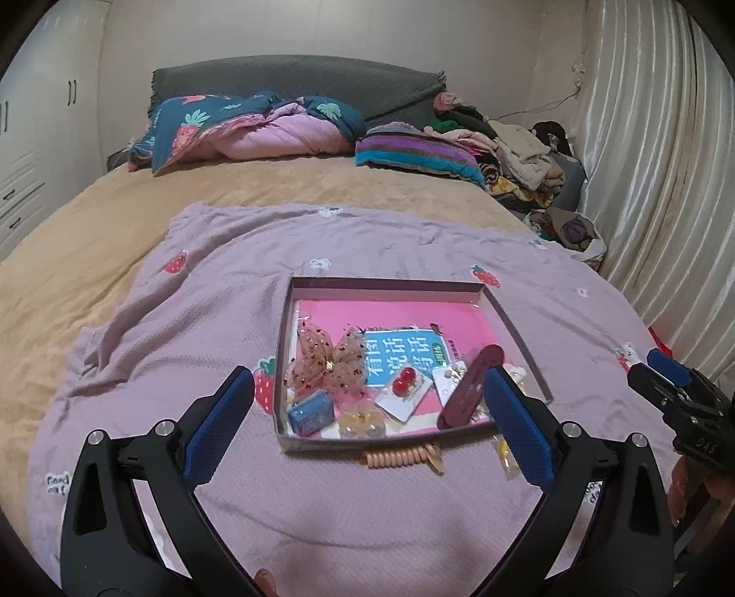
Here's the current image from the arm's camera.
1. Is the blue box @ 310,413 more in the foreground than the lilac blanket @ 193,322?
Yes.
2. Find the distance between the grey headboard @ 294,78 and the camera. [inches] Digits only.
57.0
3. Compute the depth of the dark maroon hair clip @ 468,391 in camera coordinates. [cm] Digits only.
27.4
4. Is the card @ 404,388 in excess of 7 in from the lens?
Yes.
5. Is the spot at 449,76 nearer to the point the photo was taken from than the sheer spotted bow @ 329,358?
No.
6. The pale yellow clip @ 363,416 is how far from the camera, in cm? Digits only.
24.1
